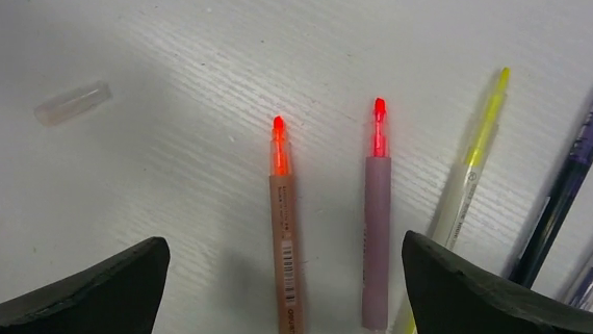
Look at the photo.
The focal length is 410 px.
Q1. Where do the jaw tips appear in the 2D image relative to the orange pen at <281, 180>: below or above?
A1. below

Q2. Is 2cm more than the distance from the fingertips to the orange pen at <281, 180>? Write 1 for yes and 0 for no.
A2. 0

